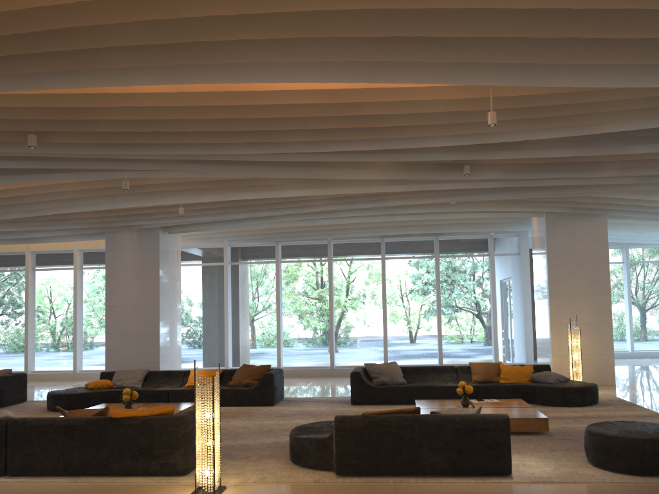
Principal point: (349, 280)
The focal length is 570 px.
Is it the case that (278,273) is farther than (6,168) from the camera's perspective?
Yes

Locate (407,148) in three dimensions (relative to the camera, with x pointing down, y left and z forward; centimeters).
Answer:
(-166, -73, 721)

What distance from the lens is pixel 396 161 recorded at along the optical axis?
794cm

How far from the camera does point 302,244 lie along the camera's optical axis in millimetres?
15061

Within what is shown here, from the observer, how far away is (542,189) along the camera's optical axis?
956 cm

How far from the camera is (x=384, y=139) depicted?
22.0 feet

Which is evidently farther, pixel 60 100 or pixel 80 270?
pixel 80 270

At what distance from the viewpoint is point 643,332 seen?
58.7 feet

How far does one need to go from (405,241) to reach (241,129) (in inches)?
348

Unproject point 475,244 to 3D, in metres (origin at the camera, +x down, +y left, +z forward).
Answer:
(-0.91, -3.24, 14.67)

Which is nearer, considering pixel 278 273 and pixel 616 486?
pixel 616 486

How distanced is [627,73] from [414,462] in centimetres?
399

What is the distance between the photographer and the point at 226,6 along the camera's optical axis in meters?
4.12

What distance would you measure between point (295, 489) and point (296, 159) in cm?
394

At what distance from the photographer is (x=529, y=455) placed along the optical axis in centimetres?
613

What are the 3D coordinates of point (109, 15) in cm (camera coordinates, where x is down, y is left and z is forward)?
(-195, 177, 421)

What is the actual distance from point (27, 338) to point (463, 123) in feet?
44.9

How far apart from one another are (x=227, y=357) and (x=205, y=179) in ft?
22.5

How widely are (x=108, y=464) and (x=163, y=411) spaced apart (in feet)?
2.35

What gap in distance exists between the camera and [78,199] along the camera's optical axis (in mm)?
9896

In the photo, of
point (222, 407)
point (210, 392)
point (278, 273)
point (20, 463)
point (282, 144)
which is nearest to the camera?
point (210, 392)

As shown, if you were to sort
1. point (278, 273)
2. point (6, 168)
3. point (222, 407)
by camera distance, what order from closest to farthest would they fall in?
point (6, 168) < point (222, 407) < point (278, 273)

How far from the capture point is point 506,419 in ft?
17.6
